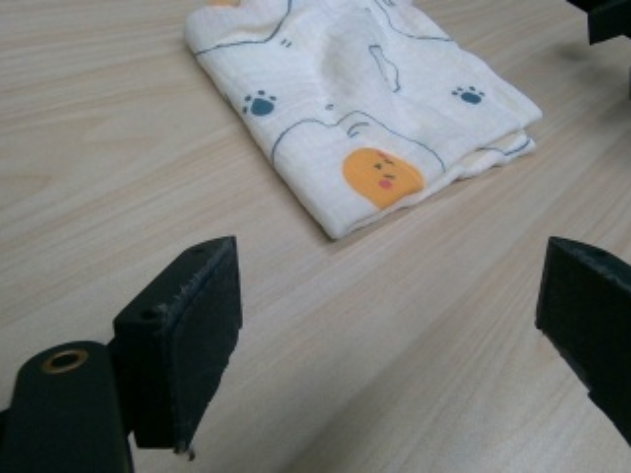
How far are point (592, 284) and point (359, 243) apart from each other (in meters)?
0.102

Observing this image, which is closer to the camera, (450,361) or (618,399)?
(618,399)

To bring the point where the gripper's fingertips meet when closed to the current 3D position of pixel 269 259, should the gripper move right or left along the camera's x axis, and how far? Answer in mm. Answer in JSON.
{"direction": "left", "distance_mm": 36}

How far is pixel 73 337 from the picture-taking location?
0.132m

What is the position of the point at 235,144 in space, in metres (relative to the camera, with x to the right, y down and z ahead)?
(-0.035, -0.040, 0.192)

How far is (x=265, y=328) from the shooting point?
0.475ft

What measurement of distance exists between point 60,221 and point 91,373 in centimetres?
11.0

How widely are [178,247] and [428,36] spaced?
7.60 inches

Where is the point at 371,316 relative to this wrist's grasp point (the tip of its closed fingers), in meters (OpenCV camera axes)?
(0.001, 0.021, 0.041)

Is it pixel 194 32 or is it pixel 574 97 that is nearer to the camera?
pixel 194 32

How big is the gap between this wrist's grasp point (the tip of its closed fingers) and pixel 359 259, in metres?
0.055

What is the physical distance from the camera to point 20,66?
0.642 ft

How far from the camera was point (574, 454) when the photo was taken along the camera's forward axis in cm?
13.4

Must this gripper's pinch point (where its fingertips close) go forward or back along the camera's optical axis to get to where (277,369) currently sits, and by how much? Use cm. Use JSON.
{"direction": "forward", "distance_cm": 2.5}

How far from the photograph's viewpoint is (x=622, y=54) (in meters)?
0.331

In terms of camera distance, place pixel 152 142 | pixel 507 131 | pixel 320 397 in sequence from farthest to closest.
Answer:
1. pixel 507 131
2. pixel 152 142
3. pixel 320 397

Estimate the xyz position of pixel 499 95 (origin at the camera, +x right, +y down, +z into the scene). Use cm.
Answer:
(10.3, -7.8, 22.9)

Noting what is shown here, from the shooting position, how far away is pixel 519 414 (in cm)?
14.0

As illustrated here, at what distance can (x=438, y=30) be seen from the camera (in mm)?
253

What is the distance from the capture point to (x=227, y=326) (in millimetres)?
91

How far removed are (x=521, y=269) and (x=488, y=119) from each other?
0.085 meters

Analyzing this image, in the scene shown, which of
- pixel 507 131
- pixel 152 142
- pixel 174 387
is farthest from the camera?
pixel 507 131

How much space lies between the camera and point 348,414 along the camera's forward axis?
132 millimetres

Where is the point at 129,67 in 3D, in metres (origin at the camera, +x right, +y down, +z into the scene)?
(-0.087, -0.079, 0.208)

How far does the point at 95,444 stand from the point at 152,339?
0.018 m

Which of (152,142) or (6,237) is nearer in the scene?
(6,237)

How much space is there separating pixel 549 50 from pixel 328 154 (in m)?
0.241
